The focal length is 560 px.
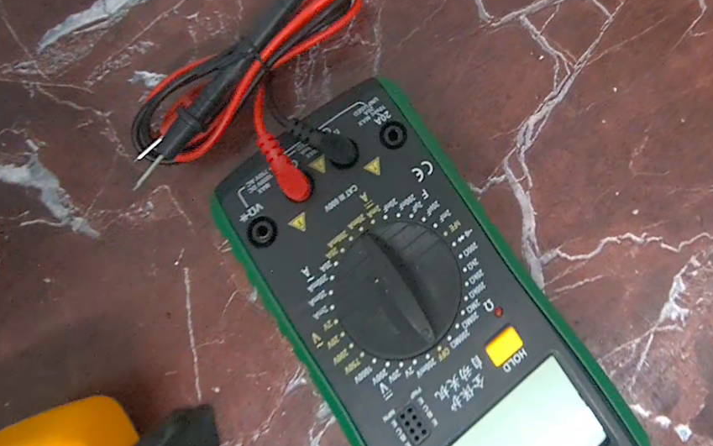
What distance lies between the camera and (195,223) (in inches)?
9.65

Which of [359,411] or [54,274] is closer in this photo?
[359,411]

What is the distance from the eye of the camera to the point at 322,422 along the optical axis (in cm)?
24.0

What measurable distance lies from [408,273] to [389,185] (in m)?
0.030

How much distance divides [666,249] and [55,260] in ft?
0.798

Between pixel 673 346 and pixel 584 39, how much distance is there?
0.129 meters

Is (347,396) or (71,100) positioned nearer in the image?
(347,396)

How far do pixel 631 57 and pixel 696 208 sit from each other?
69 millimetres

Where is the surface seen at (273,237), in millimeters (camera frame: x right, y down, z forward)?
(-27, 3, 216)

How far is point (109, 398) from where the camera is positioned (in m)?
0.223

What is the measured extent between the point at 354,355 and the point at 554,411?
0.074m

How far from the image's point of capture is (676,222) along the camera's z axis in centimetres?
22.7

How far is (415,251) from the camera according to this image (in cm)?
21.1

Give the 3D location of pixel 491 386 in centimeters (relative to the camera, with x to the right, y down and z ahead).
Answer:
(4.9, 5.3, 20.7)

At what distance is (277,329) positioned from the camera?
242 mm

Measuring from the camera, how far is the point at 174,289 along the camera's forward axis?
0.246 meters

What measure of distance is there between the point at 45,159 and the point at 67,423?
0.313 ft

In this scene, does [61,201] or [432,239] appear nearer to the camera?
[432,239]

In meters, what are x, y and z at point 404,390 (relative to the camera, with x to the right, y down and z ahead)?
(0.019, 0.053, 0.210)

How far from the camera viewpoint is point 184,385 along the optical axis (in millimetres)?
245

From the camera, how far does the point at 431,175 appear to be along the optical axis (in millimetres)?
211
